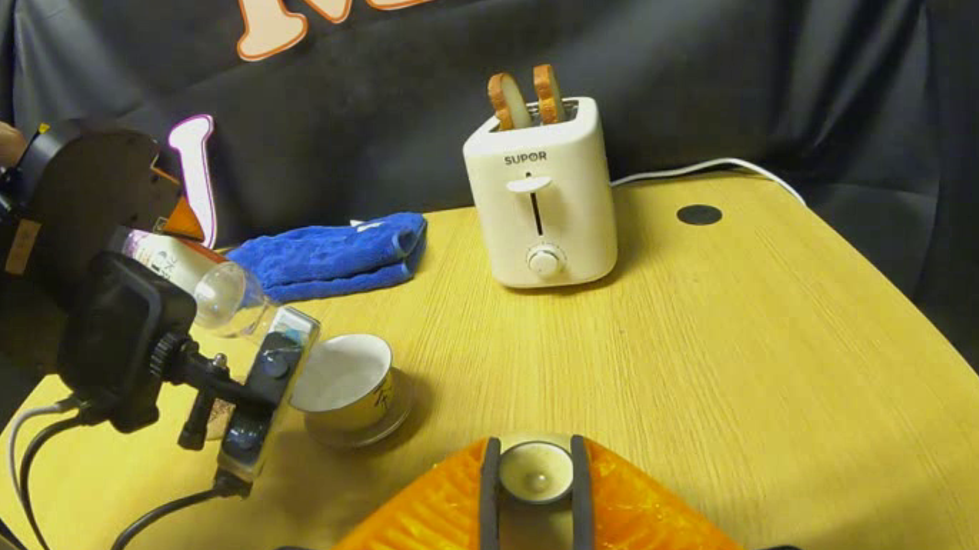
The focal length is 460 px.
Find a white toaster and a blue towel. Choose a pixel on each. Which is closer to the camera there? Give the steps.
White toaster: pixel (540, 185), depth ≈ 37.5 cm
Blue towel: pixel (317, 260), depth ≈ 56.8 cm
Comparison: 37.5 < 56.8
Closer: white toaster
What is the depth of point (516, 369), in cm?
34.9
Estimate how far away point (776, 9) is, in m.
0.47
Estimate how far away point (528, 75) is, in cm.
59.2
